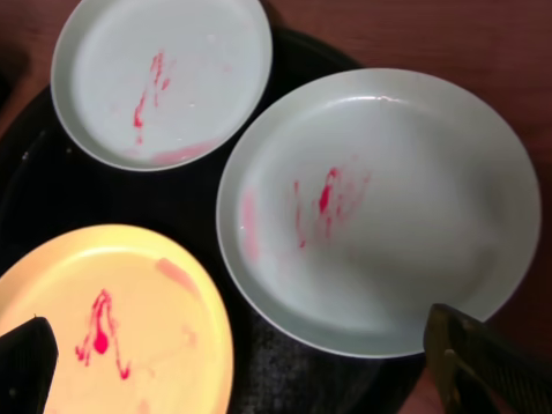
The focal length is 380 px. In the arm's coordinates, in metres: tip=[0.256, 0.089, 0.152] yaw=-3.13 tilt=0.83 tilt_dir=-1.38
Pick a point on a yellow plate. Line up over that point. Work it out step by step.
Yellow plate: at (118, 286)
Going straight down, the gripper lands at: (276, 351)
Gap right in the image ≈ -0.110 m
Gap up in the image ≈ 0.042 m
Image right, in the arm's axes = (cos(yaw), sin(yaw)) = (cos(-3.13), sin(-3.13)) = (-1.000, -0.012)
Image up, in the arm's axes = (-sin(yaw), cos(yaw)) = (0.012, -1.000)
Move = gap right * image right + gap up * image up = -0.110 * (-1.000, -0.012) + 0.042 * (0.012, -1.000) = (0.111, -0.041) m
Goal = tip + move = (0.256, 0.089) + (0.111, -0.041) = (0.367, 0.048) m
Length of the move = sqrt(0.111^2 + (-0.041)^2) = 0.118 m
Lined up before the move (within 0.02 m)? 0.118 >= 0.02, so no
